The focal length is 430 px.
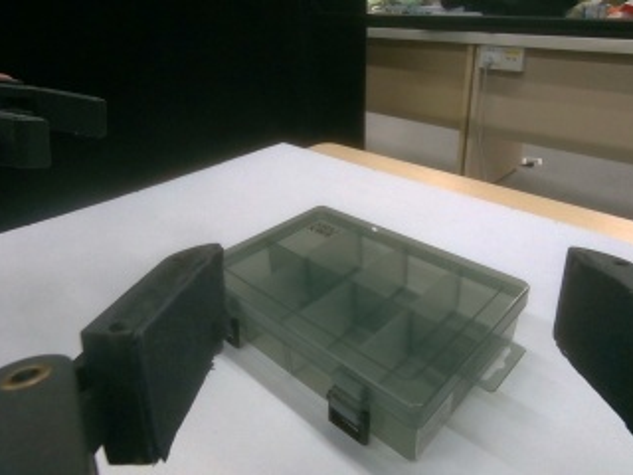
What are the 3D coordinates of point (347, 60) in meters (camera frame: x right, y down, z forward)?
(0.100, -0.561, 1.356)

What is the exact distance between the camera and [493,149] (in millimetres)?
1845

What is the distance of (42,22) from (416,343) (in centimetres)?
78.3

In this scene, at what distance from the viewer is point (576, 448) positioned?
0.22m

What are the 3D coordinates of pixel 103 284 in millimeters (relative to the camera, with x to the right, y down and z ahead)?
(-185, 41, 392)

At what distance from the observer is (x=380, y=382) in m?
0.22

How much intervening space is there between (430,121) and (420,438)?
1.78m

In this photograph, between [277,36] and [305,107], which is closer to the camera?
[277,36]

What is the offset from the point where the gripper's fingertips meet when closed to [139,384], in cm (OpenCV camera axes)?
(-4.5, 1.6, -4.4)

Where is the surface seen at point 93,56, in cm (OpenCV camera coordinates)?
(-38.7, -31.7, 78.1)

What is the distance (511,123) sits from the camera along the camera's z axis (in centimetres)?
157.5

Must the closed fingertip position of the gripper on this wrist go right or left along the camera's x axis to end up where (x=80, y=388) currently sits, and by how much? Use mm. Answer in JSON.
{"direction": "left", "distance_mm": 53}

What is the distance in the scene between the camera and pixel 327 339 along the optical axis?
0.25 m

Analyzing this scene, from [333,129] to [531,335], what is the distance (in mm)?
1187

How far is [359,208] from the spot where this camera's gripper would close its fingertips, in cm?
37.8

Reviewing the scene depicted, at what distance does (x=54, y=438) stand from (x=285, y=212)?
1.449 ft

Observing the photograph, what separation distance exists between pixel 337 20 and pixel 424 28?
1.156 feet

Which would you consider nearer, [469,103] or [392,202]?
[392,202]

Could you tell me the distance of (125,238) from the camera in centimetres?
46.3

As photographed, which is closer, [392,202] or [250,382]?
[250,382]

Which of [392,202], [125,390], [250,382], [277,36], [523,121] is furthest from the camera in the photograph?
[523,121]

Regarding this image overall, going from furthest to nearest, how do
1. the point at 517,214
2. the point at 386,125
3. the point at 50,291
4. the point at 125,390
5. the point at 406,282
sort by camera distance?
the point at 386,125 > the point at 517,214 > the point at 50,291 > the point at 406,282 > the point at 125,390

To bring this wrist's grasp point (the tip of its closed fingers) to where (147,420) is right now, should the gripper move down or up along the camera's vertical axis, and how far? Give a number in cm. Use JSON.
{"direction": "down", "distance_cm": 2.2}

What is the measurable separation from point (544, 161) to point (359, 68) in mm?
1337

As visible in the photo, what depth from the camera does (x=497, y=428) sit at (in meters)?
0.23

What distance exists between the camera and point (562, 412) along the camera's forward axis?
23.9cm

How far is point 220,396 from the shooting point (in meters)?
0.27
